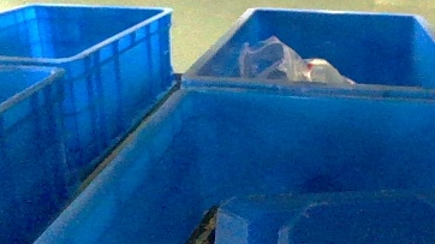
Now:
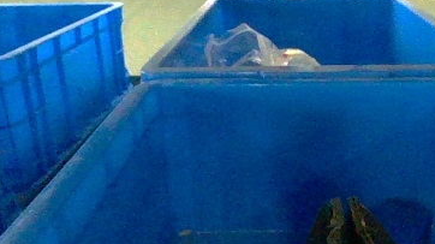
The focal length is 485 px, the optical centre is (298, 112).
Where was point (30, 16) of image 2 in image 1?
[93, 16]
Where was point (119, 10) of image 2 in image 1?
[169, 15]
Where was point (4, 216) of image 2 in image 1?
[67, 188]
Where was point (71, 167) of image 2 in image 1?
[126, 154]
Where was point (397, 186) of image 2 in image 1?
[387, 189]
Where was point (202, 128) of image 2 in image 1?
[228, 128]
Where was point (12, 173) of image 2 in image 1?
[75, 152]
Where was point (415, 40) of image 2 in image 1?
[428, 59]
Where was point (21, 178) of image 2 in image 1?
[80, 157]
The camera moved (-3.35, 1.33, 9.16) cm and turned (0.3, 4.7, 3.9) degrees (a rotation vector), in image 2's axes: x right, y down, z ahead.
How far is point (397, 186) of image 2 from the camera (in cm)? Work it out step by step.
In image 1: (387, 189)
Lens distortion: small
Corrected for the turn = (387, 189) rotated by (-0.3, -4.7, -3.9) degrees = (352, 186)
Shift in x = 352 - 397 = -45 px
Pixels from centre = 352 - 298 = 54 px
Depth = (focal length · move right - pixels from centre · move ahead) / shift = (485 · (-3.35) - 54 · 9.16) / (-45) = (-1624.75 - 494.64) / (-45) = -2119.39 / (-45) = 47.1 cm
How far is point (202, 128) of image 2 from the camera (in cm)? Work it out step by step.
In image 1: (228, 128)
Lens distortion: small
Corrected for the turn = (228, 128) rotated by (-0.3, -4.7, -3.9) degrees = (188, 137)
Shift in x = 188 - 202 = -14 px
Pixels from centre = 188 - 298 = -110 px
Depth = (focal length · move right - pixels from centre · move ahead) / shift = (485 · (-3.35) - (-110) · 9.16) / (-14) = (-1624.75 - (-1007.6)) / (-14) = -617.15 / (-14) = 44.1 cm
